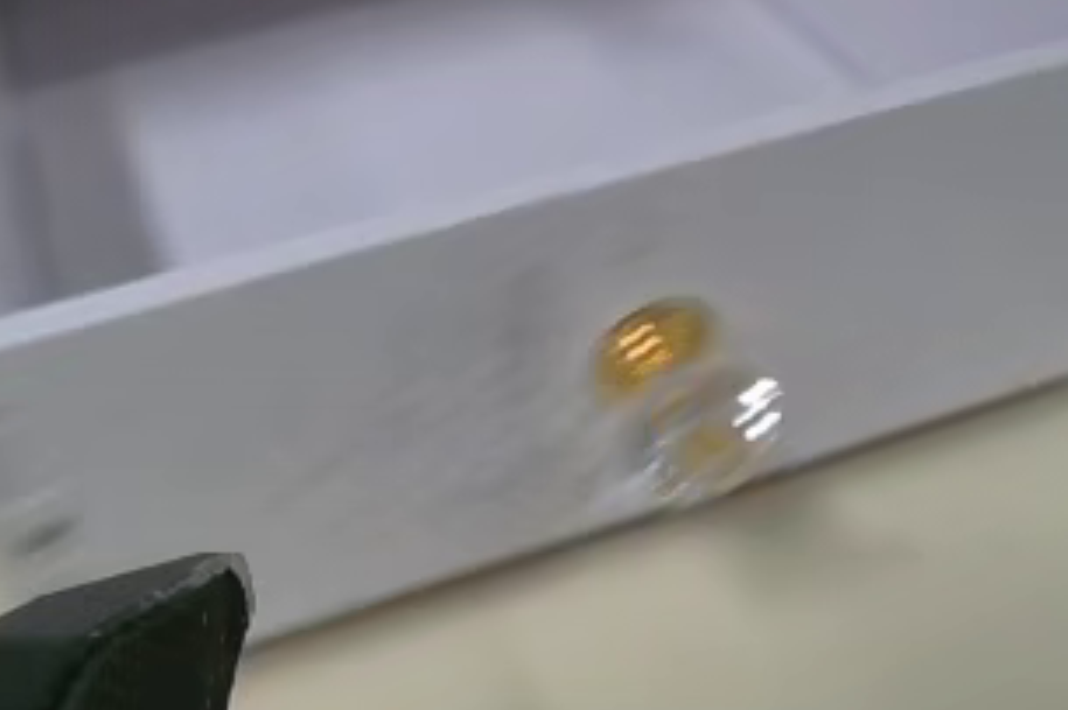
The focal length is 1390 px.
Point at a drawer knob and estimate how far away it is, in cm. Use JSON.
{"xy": [702, 410], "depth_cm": 16.6}
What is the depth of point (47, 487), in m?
0.144
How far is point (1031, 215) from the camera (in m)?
0.166
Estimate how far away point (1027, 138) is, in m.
0.158
